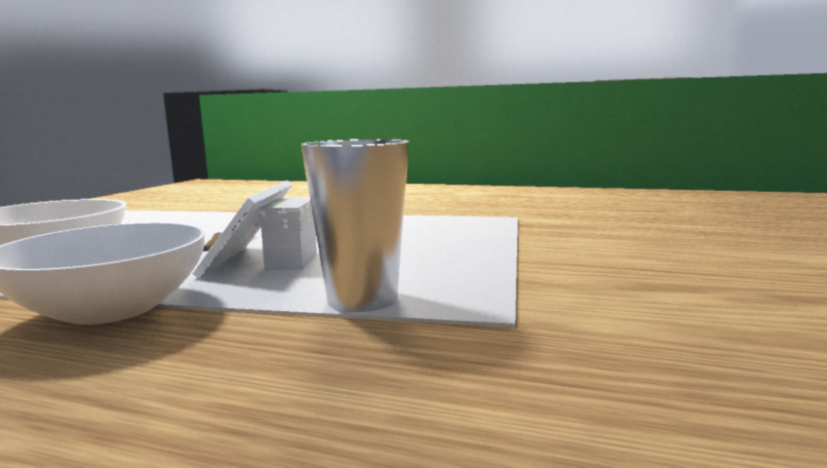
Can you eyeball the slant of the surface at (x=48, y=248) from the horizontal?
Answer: About 73°.
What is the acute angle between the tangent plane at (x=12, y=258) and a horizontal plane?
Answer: About 73°.
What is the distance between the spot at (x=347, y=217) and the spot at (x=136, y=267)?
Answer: About 11.7 centimeters.
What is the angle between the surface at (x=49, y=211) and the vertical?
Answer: About 18°.
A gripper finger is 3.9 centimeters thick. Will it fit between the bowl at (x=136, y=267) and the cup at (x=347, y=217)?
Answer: Yes.
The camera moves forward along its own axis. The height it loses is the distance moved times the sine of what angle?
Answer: About 13°.
